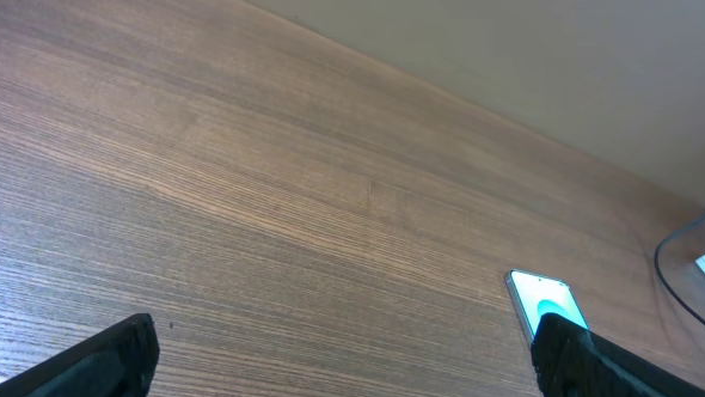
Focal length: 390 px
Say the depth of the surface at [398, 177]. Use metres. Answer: 0.390 metres
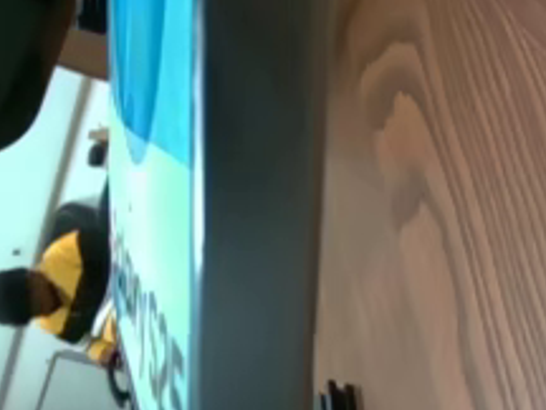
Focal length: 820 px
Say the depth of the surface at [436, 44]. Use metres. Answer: 0.608 metres
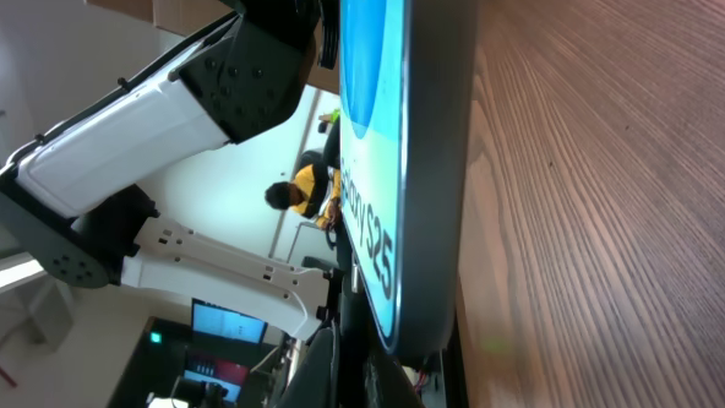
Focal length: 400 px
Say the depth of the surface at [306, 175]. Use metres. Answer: 2.579 metres
